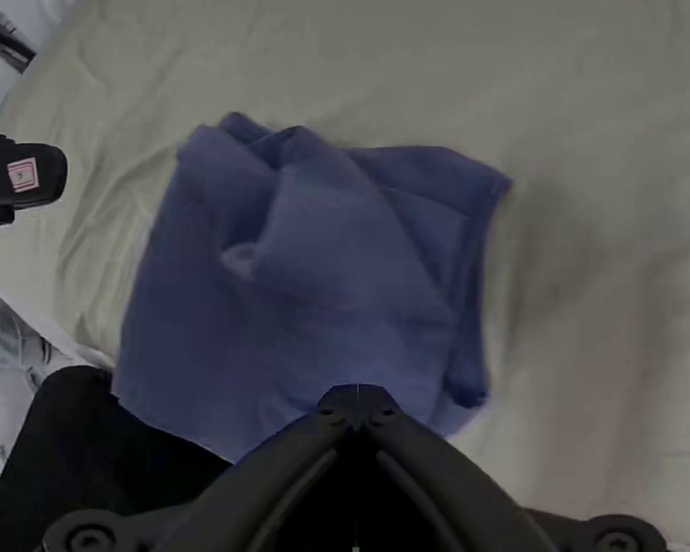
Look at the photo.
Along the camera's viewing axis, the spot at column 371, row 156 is 23.5 centimeters out.
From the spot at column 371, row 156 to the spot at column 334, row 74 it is 10.0 centimeters.
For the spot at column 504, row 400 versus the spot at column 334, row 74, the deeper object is the spot at column 334, row 74.
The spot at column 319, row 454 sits 7.7 centimeters from the camera.
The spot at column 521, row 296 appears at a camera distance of 19.2 centimeters.
